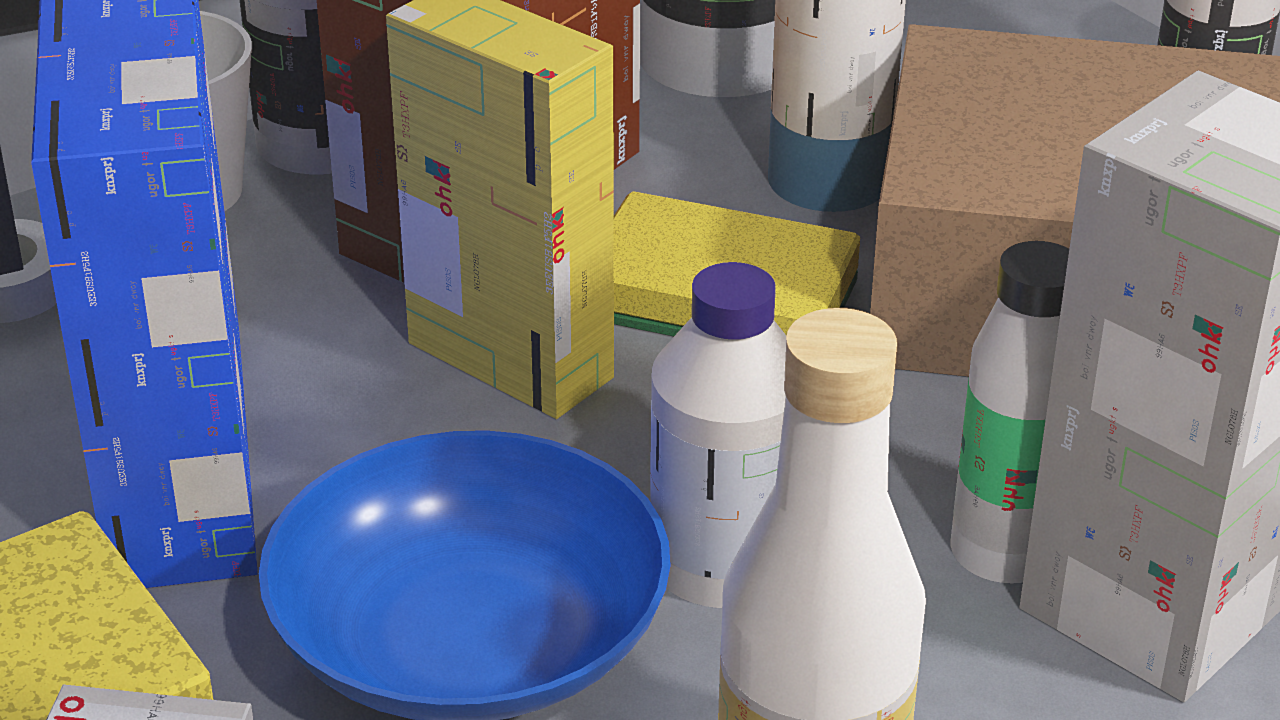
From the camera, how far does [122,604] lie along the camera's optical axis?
818 millimetres

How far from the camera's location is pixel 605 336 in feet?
3.193

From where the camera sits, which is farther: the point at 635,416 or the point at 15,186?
the point at 15,186

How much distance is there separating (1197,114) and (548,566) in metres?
0.300

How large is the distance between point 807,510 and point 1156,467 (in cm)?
20.1

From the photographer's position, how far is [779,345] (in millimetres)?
830

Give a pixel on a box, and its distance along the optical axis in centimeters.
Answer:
[145, 282], 80.1 centimeters

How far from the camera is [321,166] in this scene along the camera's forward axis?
1122mm

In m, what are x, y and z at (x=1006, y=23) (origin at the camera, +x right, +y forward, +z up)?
(0.200, 1.251, 0.184)

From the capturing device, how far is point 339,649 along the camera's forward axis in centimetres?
84.4

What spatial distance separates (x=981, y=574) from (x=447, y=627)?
0.681ft

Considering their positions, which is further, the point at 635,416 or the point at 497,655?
the point at 635,416

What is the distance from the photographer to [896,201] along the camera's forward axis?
949mm

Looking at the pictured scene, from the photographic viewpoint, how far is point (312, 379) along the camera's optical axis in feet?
3.252

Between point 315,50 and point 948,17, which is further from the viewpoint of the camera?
point 948,17

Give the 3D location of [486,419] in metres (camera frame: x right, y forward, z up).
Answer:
(-0.065, 0.969, -0.025)

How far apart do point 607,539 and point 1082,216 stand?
0.228 metres

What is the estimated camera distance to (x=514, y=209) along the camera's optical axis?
3.019 ft
